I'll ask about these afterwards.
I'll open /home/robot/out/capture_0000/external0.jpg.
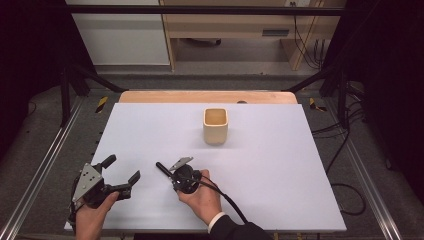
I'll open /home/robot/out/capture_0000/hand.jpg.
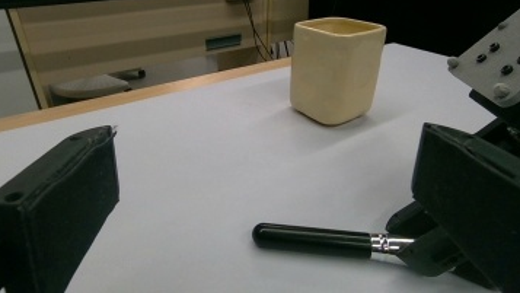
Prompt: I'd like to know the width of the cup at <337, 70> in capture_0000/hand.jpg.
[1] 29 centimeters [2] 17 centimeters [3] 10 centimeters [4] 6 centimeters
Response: [3]

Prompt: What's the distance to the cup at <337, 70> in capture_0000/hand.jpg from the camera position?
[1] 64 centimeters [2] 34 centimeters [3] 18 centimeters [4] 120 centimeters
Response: [2]

